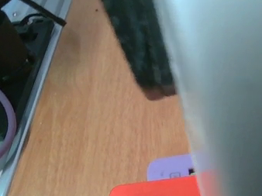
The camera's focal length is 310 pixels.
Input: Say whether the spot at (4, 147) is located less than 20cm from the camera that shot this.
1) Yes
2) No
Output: 2
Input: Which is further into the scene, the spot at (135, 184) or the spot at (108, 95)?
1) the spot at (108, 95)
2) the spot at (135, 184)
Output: 1
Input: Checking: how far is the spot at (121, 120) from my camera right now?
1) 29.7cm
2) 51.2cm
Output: 1
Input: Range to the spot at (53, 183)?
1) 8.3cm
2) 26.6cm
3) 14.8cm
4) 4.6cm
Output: 2
